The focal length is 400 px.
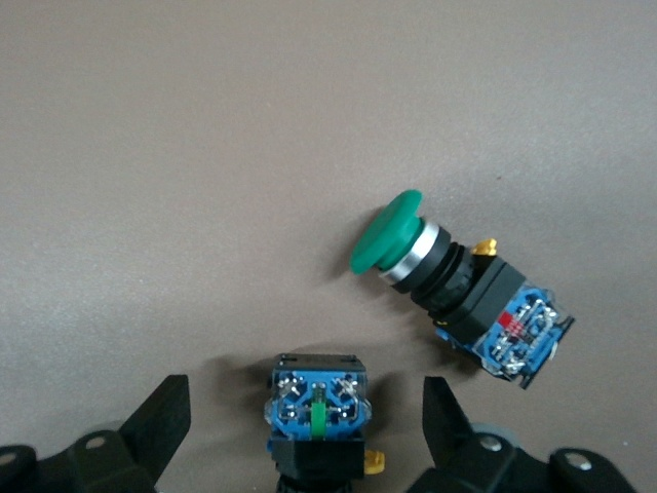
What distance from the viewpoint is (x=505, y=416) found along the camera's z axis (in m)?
0.168

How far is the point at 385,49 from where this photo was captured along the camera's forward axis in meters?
0.171

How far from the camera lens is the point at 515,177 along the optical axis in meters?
0.173

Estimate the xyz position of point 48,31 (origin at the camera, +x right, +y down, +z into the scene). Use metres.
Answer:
(-0.117, -0.091, 0.164)

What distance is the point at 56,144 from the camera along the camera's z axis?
16.2 cm

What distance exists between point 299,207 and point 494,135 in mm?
91

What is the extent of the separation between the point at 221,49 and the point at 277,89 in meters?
0.029

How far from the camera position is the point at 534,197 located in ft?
0.567

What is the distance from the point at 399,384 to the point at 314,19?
160 millimetres

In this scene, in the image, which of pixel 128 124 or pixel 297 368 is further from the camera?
pixel 128 124

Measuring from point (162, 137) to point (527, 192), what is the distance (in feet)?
0.516

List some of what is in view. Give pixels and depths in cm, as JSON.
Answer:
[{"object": "green switch", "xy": [452, 282], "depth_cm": 13.9}]

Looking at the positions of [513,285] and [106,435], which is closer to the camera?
[106,435]

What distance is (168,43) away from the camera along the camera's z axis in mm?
166

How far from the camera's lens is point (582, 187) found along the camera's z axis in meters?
0.174

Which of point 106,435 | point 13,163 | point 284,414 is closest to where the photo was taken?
point 106,435

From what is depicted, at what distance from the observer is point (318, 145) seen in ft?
0.553

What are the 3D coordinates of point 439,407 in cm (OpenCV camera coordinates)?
(3.5, 5.0, 12.7)
